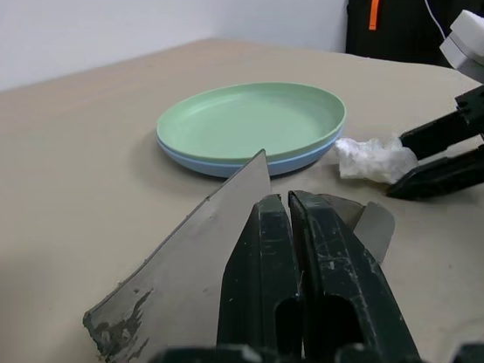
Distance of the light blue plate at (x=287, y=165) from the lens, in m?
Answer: 0.280 m
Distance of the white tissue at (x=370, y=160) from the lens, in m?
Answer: 0.265 m
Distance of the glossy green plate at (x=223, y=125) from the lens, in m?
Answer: 0.378 m
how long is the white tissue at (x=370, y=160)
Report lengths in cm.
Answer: 5.9 cm
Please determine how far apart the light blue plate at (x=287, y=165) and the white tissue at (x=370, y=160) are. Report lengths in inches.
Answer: 2.5 in
